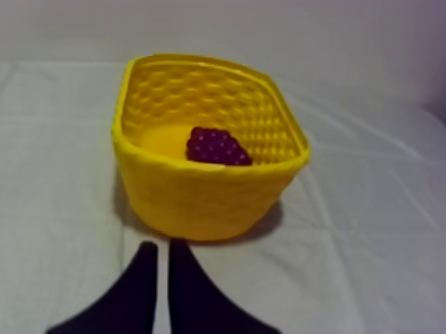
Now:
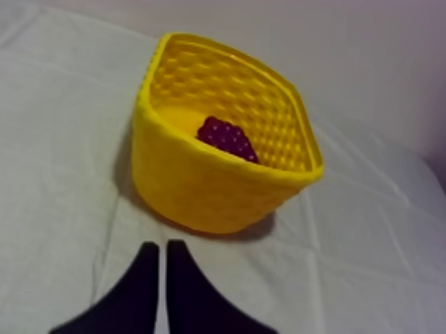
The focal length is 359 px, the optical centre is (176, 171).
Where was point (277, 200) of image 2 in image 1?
[273, 193]
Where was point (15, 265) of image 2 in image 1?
[39, 314]
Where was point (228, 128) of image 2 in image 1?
[213, 134]
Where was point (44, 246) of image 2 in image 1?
[63, 290]
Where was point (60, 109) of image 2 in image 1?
[51, 158]
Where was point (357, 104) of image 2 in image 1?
[342, 72]
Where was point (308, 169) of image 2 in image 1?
[297, 154]
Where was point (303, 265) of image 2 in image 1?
[319, 247]
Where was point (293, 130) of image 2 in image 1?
[276, 119]
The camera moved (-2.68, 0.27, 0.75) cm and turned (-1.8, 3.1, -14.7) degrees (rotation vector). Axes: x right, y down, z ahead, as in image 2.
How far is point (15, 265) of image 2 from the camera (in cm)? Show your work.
In image 1: (39, 314)
Lens distortion: too large to triangulate
Depth by eye ~ 25.3 cm
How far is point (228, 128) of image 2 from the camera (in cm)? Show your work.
In image 1: (213, 134)
Lens distortion: small
Without the rotation = (213, 134) rotated by (1.8, -3.1, 14.7) degrees = (203, 131)
Parallax in x = 203 - 228 = -25 px
Pixels from centre = 203 - 176 = 27 px
Depth = (focal length * move right - pixels from centre * move ahead) / parallax = (359 * (-2.68) - 27 * 0.75) / (-25) = (-962.12 - 20.25) / (-25) = -982.37 / (-25) = 39.3 cm
